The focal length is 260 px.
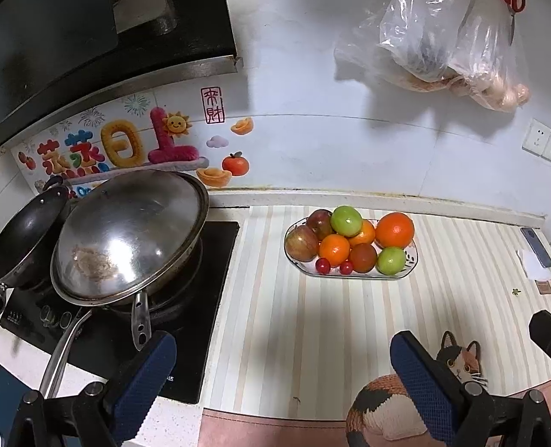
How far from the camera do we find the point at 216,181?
0.621 metres

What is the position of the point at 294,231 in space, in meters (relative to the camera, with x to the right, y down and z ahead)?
(0.035, 0.014, 0.481)

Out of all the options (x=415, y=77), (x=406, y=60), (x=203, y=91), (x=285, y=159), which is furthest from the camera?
(x=285, y=159)

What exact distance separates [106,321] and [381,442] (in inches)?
21.35

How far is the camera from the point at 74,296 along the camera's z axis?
0.973ft

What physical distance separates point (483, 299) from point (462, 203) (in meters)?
0.273

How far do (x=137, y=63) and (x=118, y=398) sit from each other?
1.544 feet

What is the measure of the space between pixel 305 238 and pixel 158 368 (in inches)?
15.63

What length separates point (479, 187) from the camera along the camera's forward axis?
20.88 inches

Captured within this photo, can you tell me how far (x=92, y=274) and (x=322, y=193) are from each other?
1.639ft

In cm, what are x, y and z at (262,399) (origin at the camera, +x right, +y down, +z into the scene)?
(-2.1, 26.1, 32.6)

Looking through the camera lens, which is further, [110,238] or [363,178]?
[363,178]

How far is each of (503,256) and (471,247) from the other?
0.112 m

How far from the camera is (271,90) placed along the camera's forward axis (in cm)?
45.5

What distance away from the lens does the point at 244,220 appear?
24.13 inches

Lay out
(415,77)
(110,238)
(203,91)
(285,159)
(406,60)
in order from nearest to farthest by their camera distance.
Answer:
1. (406,60)
2. (110,238)
3. (415,77)
4. (203,91)
5. (285,159)

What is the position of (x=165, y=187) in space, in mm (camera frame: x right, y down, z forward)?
(-196, -68, 437)

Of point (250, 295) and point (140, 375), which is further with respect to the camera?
point (250, 295)

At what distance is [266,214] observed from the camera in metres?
0.625

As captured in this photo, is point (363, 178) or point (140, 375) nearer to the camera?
point (140, 375)

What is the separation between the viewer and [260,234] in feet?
1.891

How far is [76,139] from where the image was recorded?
530 mm

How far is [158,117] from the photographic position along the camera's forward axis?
50.3 centimetres
